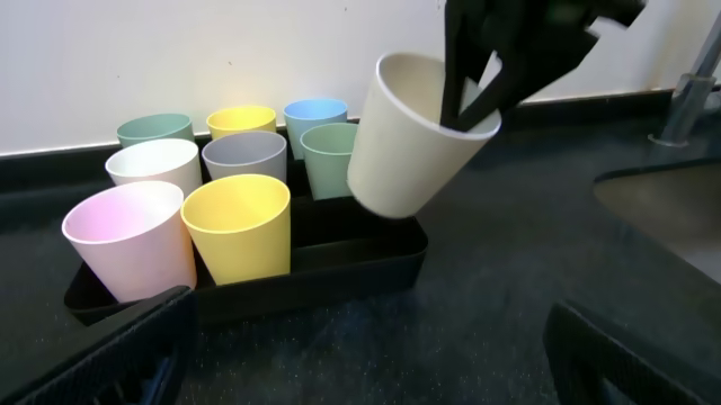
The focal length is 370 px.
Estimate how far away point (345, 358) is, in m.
0.245
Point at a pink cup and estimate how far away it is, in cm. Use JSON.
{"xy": [124, 226], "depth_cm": 27.1}
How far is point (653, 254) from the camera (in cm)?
33.0
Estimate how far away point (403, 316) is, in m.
0.273
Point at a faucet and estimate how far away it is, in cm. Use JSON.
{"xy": [696, 82], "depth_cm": 47.2}
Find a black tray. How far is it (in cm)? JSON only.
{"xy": [356, 251], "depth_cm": 33.4}
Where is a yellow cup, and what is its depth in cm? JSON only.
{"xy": [237, 209], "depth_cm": 28.5}
